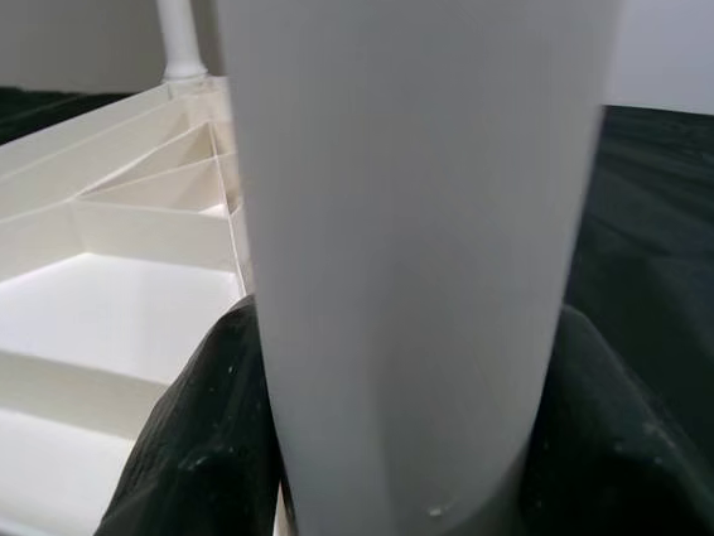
Which one's further back, the spot at column 221, row 158 or the spot at column 435, row 516? Measured from the camera, the farther of the spot at column 221, row 158 and the spot at column 435, row 516 is the spot at column 221, row 158.
Can you measure the spot at column 221, row 158 to the spot at column 189, row 402? The vector from the spot at column 221, row 158 to the spot at column 189, row 402 has a length of 11.5 inches.
At what distance from the camera does the spot at column 279, row 420 appear? In camera coordinates, the spot at column 279, row 420 has a depth of 2.5 inches.
